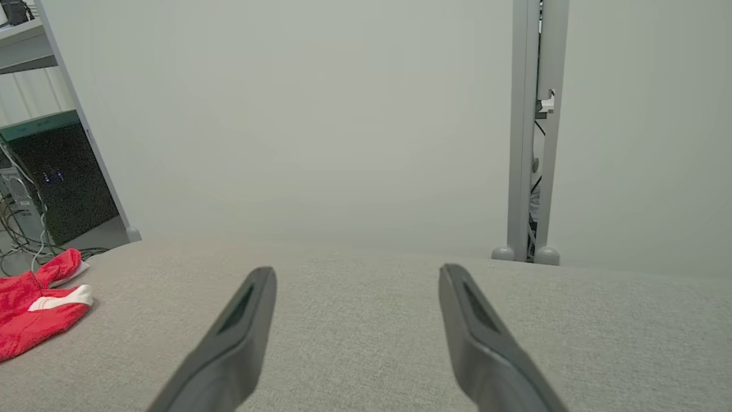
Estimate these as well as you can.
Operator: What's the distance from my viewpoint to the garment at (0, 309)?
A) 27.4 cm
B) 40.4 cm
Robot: B)
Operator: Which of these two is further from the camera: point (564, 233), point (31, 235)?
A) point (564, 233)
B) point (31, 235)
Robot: B)
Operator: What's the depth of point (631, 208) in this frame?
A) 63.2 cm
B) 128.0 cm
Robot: A)
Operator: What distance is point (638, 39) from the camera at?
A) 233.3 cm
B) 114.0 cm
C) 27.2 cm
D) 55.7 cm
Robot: D)
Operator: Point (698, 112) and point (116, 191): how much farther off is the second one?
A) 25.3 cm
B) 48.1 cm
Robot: B)
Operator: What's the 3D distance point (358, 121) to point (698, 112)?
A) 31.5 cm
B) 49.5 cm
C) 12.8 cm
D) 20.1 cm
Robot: B)
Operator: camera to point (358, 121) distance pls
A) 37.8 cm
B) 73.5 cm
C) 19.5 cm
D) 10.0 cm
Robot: B)
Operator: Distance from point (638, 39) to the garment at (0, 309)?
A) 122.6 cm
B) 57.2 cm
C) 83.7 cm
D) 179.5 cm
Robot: C)
